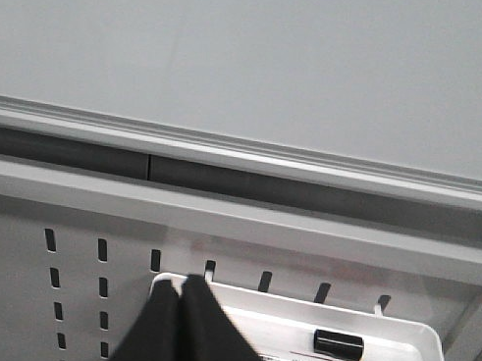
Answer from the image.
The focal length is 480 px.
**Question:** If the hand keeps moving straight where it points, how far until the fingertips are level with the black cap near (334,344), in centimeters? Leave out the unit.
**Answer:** 17.5

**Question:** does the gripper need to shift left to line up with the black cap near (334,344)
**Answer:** Nope.

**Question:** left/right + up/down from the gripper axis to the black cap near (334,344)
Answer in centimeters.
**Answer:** right: 10.7, down: 15.2

